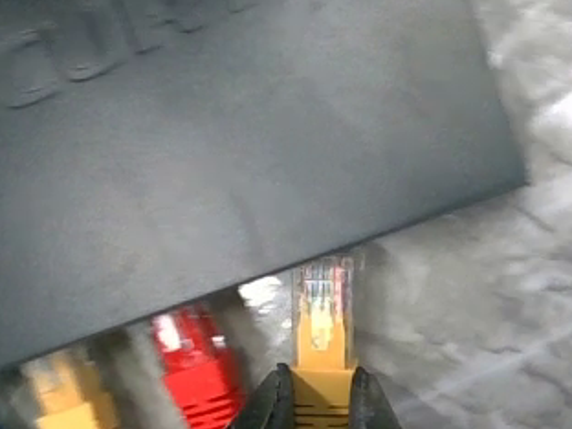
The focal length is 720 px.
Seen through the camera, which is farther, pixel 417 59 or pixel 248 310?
pixel 248 310

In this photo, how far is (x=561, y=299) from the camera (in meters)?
0.142

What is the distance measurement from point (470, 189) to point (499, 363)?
39 mm

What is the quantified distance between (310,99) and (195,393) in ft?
0.209

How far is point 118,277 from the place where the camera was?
14.3 cm

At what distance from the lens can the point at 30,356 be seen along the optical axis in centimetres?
15.0

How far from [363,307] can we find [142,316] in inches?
1.79

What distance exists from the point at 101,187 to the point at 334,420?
6.3 cm

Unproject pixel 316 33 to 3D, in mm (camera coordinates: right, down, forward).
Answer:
(6, -31, 130)

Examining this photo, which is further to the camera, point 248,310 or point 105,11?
point 248,310

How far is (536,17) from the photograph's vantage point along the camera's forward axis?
0.140 m

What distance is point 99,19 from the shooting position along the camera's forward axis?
0.448ft

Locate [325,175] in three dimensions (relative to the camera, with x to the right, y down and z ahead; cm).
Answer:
(0.7, -0.7, 13.3)

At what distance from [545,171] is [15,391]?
12.9 cm

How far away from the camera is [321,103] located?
0.131 metres

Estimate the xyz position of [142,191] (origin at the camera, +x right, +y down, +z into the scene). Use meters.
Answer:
(-0.027, -0.004, 0.138)

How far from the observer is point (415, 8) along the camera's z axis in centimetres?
13.1

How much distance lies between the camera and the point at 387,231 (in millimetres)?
135

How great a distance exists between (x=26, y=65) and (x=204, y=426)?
0.078 meters

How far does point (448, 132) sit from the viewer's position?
133 mm
